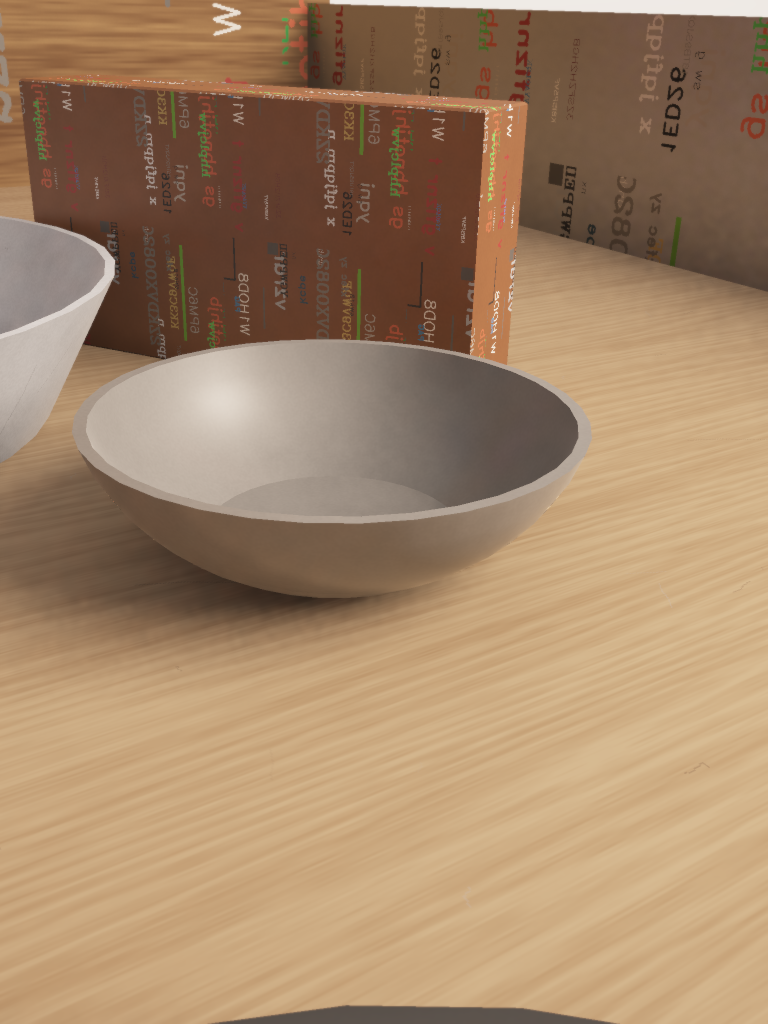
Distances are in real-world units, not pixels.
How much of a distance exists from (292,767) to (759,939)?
0.262 feet

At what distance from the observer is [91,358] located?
39.6 cm

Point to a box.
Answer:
(282, 210)

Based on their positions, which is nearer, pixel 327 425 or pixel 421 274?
pixel 327 425

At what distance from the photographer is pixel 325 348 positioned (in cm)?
30.3

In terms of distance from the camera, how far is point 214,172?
14.06 inches

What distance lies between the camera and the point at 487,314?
350mm

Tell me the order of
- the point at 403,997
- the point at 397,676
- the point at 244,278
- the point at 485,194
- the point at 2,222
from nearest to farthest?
the point at 403,997
the point at 397,676
the point at 485,194
the point at 244,278
the point at 2,222

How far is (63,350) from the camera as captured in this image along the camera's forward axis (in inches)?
11.78

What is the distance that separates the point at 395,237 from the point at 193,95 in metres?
0.084

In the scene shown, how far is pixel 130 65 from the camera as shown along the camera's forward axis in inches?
29.75

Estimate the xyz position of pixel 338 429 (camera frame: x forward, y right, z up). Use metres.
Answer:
(0.300, -0.013, 0.023)

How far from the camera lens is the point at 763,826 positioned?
0.581 ft

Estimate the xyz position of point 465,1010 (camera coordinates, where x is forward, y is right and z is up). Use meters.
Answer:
(0.117, 0.009, -0.055)

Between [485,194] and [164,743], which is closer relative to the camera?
[164,743]

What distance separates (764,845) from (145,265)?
29.5 cm

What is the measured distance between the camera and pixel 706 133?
0.530m

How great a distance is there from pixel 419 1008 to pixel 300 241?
27.9cm
